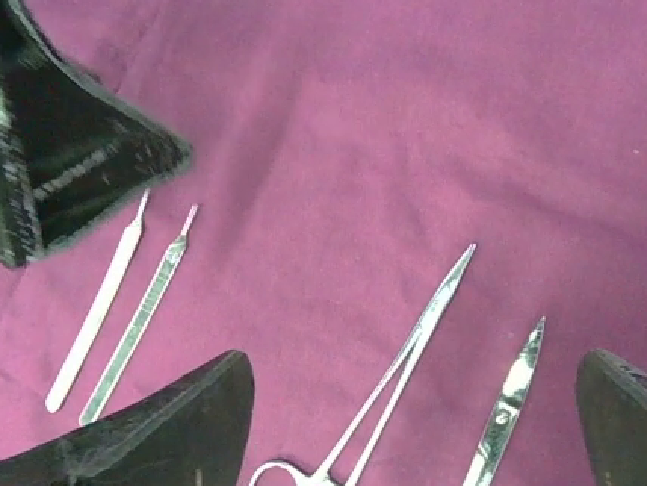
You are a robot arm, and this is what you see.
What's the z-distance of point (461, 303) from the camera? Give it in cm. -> 29.4 cm.
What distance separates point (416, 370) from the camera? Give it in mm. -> 294 mm.
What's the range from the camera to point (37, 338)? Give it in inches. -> 14.4 in.
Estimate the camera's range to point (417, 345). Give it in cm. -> 29.5 cm.
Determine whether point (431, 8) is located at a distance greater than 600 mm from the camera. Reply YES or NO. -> NO.
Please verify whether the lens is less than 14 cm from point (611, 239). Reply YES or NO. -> NO.
